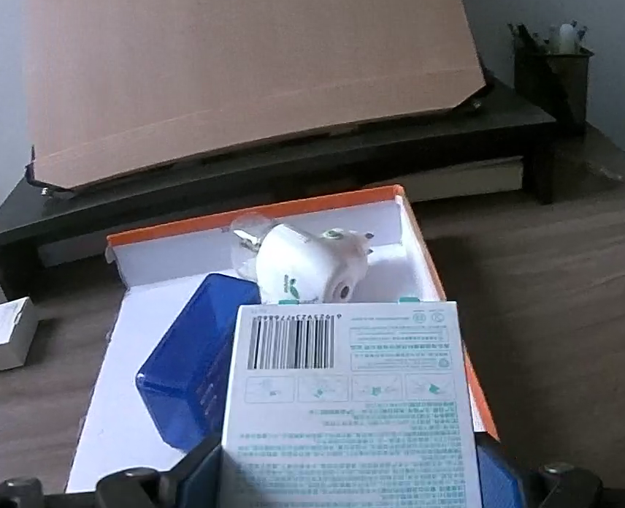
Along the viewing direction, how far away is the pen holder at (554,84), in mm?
523

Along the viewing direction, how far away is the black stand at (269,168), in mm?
401

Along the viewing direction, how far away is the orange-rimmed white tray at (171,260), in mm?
416

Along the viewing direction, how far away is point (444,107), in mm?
415

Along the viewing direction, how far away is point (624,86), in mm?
607

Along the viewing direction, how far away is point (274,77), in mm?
430

